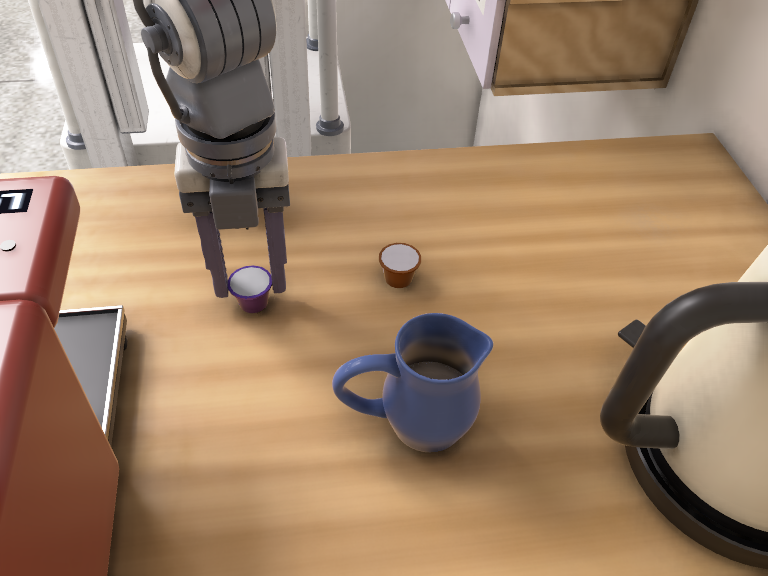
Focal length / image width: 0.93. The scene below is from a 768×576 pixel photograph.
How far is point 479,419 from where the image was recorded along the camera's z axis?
1.898 ft

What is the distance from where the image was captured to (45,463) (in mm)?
373

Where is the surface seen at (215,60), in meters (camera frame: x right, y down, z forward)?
(-0.102, -0.138, 0.432)

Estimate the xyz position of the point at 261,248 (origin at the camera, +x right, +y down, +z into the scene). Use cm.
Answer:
(-12.0, -3.9, 70.1)

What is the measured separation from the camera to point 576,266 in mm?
701

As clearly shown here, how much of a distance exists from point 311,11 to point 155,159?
1.468ft

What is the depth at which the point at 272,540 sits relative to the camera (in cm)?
50.5

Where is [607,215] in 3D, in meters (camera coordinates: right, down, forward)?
(0.236, -0.077, 0.754)

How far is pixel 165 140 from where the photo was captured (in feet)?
4.178

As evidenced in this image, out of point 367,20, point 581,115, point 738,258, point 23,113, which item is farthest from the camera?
point 23,113

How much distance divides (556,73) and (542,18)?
0.084 m

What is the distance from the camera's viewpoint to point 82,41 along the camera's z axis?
0.999 m

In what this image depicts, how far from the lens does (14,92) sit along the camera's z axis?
7.989 feet

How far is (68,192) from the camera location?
454 mm

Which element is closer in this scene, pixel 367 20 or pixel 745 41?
pixel 745 41

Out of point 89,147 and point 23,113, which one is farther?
point 23,113

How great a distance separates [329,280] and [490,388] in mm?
185

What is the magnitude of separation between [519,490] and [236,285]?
293mm

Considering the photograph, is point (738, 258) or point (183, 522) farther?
point (738, 258)

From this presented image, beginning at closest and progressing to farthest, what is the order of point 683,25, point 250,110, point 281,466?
point 250,110 < point 281,466 < point 683,25

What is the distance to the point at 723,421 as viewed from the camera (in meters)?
0.465

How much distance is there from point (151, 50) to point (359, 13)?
4.274 feet

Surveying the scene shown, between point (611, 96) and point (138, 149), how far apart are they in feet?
2.660
